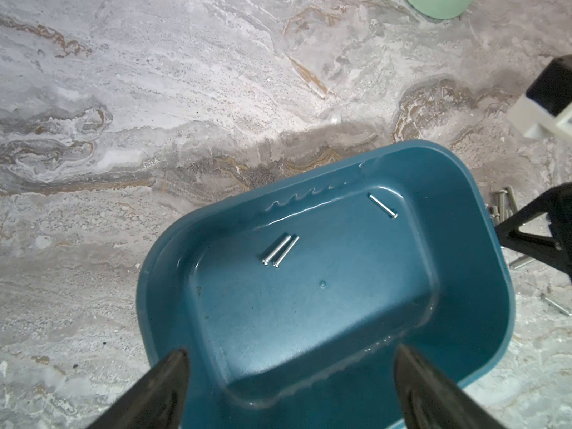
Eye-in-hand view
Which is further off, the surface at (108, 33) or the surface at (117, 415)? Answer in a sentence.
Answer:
Of the two, the surface at (108, 33) and the surface at (117, 415), the farther is the surface at (108, 33).
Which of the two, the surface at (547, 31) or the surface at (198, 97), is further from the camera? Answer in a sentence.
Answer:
Of the surface at (547, 31) and the surface at (198, 97), the more remote from the camera is the surface at (547, 31).
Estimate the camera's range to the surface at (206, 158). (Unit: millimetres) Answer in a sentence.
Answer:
The picture puts the surface at (206, 158) at a depth of 213 mm.
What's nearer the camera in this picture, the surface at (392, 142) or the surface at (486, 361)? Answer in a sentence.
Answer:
Measured from the camera, the closer of the surface at (392, 142) and the surface at (486, 361) is the surface at (486, 361).
